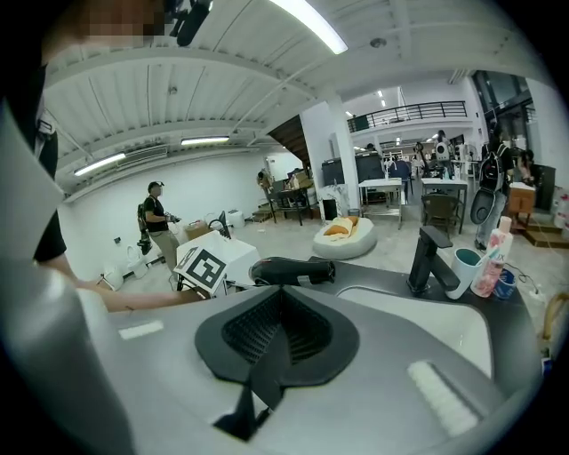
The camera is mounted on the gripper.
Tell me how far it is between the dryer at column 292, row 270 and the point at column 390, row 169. 2.96 m
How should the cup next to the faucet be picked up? Grip its sides gently and keep it upright.
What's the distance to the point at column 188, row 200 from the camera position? 3.63 m
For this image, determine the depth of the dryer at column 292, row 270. 0.28 m
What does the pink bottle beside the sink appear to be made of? The pink bottle appears to be made of plastic.
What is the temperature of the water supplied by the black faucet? Cannot be determined from the photo.
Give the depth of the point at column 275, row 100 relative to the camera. 2.43 m
